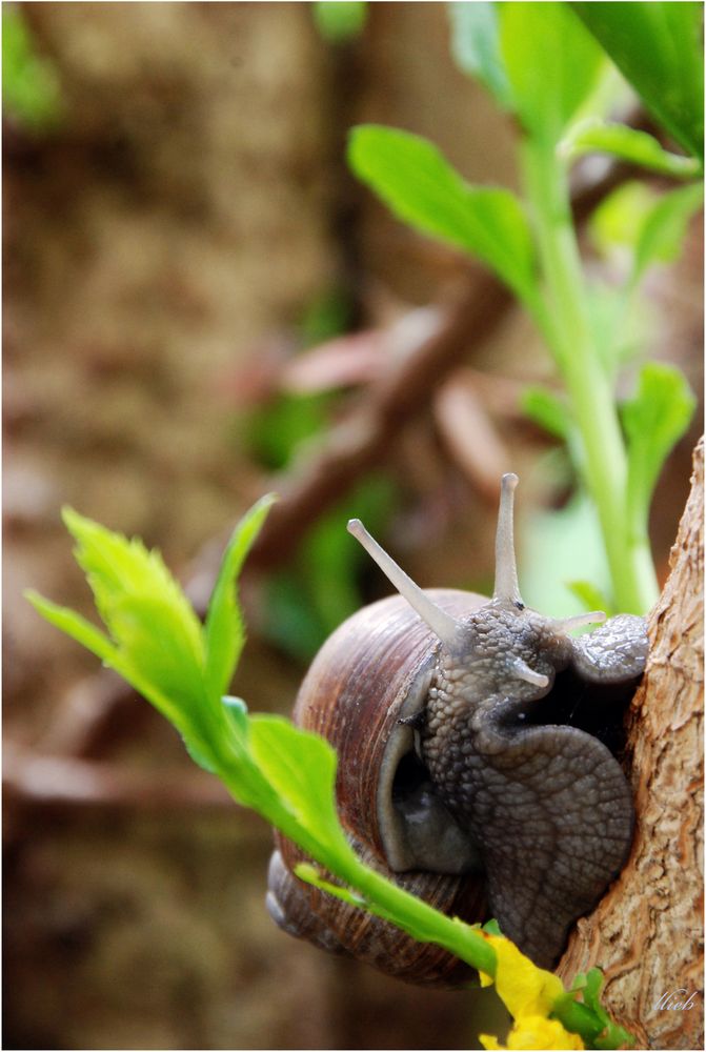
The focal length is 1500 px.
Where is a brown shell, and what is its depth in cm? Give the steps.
Pixel: (360, 741)
Opposite edges: (372, 605), (372, 962)
Span in the image = 962 - 605 = 357 px
Actual span ~ 3.5 cm
Depth = focal length * actual span / span in the image = 1500 * 3.5 / 357 = 14.7 cm
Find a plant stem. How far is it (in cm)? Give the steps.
Pixel: (585, 376)
Opposite edges: (530, 140), (636, 611)
Span in the image = sqrt((636 - 530)**2 + (611 - 140)**2) = 483 px
Actual span ~ 6.2 cm
Depth = focal length * actual span / span in the image = 1500 * 6.2 / 483 = 19.3 cm
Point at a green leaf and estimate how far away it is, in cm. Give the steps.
Pixel: (227, 603)
Opposite edges: (213, 693), (263, 498)
Span in the image = sqrt((263 - 213)**2 + (693 - 498)**2) = 201 px
Actual span ~ 1.8 cm
Depth = focal length * actual span / span in the image = 1500 * 1.8 / 201 = 13.4 cm
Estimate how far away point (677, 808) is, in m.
0.13
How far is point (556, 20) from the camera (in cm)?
17.7
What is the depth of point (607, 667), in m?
0.14
